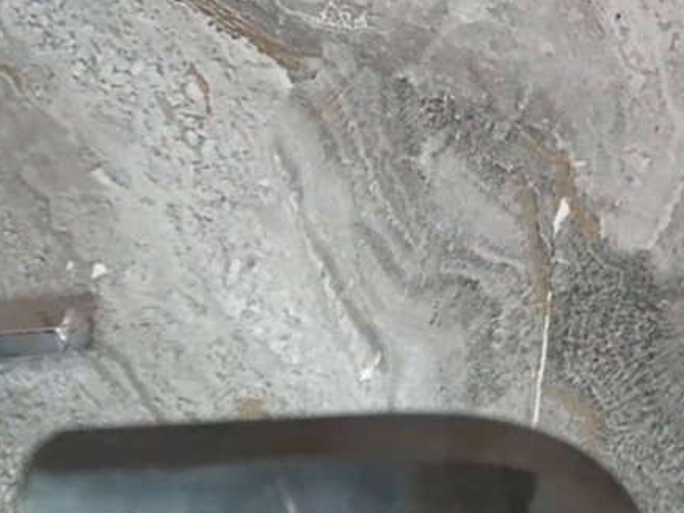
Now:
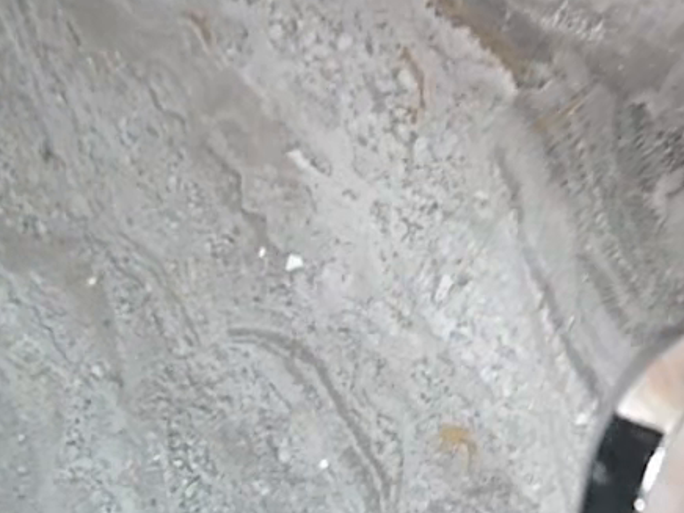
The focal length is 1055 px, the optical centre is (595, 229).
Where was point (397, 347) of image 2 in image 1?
[193, 333]
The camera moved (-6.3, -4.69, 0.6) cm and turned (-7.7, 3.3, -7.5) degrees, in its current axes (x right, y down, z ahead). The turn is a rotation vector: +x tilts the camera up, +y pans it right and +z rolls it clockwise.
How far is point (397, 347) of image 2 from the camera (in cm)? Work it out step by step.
Same point in image 1: (193, 333)
Lens distortion: small, but non-square pixels can throw off triangulation
Estimated depth ≈ 23.1 cm
